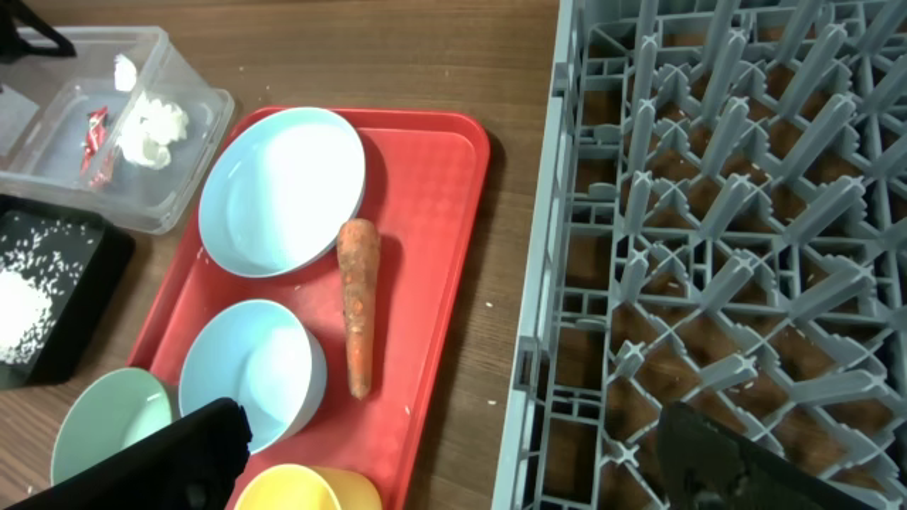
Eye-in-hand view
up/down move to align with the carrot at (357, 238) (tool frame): 7 centimetres down
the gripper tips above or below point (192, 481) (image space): above
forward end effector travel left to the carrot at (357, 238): 28 centimetres
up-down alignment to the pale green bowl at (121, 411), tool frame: 23 centimetres down
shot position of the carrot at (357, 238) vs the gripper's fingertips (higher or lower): higher
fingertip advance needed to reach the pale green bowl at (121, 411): 24 centimetres
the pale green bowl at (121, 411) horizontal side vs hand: left
